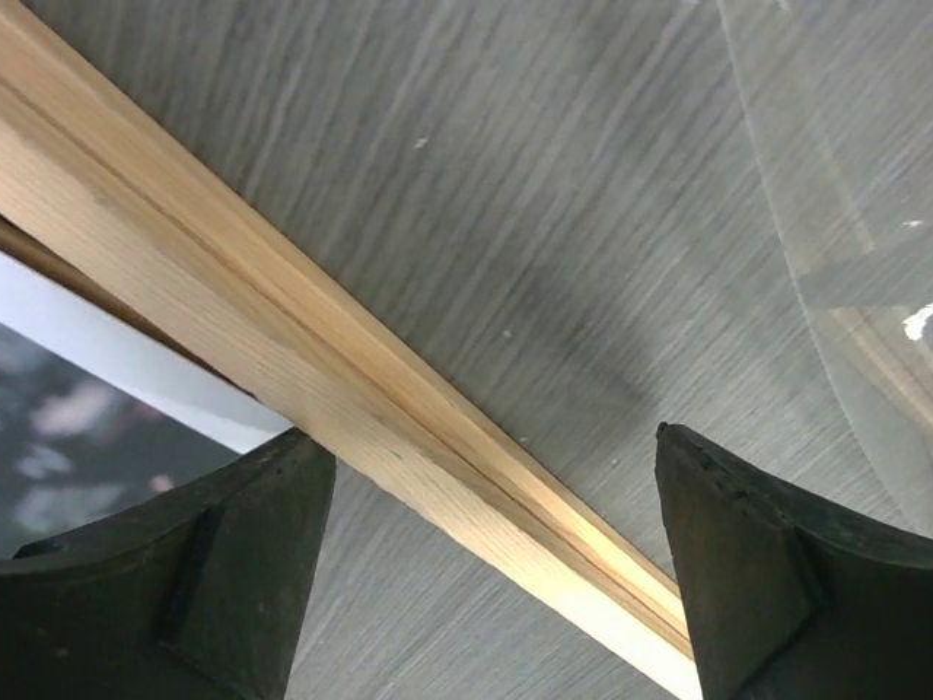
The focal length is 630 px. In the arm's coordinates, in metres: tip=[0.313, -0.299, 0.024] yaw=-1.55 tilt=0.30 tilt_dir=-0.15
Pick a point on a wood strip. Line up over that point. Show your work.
Wood strip: at (3, 110)
Where the gripper would land: (493, 429)
Gap right in the image ≈ -0.073 m
Gap up in the image ≈ 0.076 m
Image right, in the arm's axes = (cos(yaw), sin(yaw)) = (cos(-1.55), sin(-1.55)) = (0.021, -1.000)
Image up, in the arm's axes = (-sin(yaw), cos(yaw)) = (1.000, 0.021)
Move = gap right · image right + gap up · image up = -0.073 · (0.021, -1.000) + 0.076 · (1.000, 0.021) = (0.074, 0.075) m
Target = tip + move = (0.313, -0.299) + (0.074, 0.075) = (0.387, -0.224) m
Distance to move = √(0.074² + 0.075²) = 0.105 m
Lined up already (within 0.02 m)? 0.105 ≥ 0.02, so no
